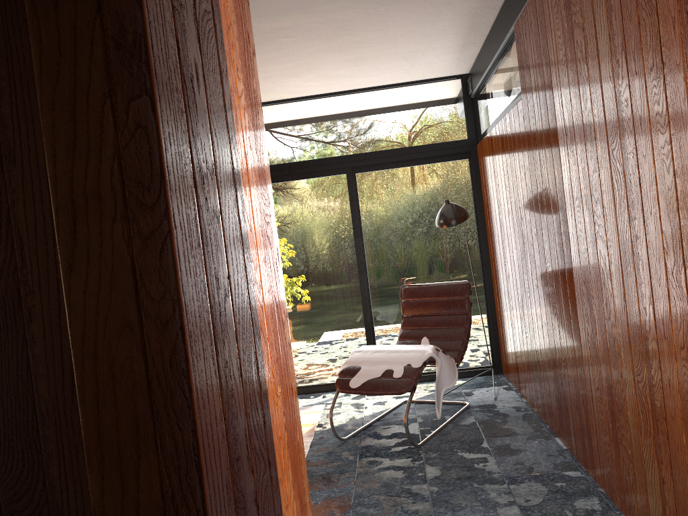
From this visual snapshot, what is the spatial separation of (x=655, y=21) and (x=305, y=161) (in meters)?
3.65

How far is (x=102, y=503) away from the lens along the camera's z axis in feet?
2.52

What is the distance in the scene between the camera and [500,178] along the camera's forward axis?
4218 millimetres

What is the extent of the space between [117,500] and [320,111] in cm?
467

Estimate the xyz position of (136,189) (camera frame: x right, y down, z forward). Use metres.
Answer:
(-0.26, -0.09, 0.75)

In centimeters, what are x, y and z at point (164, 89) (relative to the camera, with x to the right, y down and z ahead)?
(-24, -22, 78)

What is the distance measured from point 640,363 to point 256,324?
5.26ft

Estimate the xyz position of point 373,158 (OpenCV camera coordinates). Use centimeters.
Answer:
(26, -86, 512)

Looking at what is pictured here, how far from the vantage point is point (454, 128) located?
5.08 meters

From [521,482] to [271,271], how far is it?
7.10ft

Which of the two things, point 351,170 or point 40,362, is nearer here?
point 40,362

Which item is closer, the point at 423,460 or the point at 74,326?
the point at 74,326

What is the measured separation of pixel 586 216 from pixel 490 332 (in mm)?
2763

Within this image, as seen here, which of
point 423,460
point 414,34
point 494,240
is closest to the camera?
point 423,460

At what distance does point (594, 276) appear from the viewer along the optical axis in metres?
2.51

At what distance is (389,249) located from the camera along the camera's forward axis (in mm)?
5199

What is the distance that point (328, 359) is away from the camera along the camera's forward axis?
522 centimetres

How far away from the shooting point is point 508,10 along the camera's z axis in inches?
134

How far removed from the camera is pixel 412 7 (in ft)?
11.3

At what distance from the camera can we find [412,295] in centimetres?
469

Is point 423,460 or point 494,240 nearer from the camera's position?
point 423,460

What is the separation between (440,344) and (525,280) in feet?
2.88

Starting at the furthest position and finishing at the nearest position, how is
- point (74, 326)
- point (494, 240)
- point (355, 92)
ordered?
point (355, 92), point (494, 240), point (74, 326)
